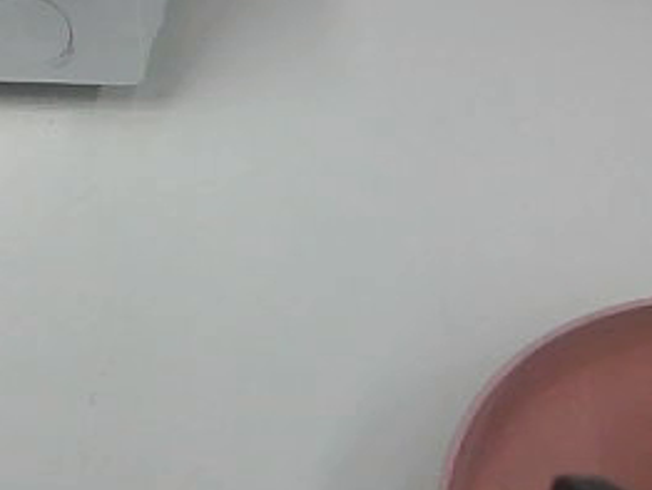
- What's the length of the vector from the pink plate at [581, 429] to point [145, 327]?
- 15.3 cm
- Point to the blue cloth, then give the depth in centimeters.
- blue cloth not visible
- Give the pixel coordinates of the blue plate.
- no blue plate in this image
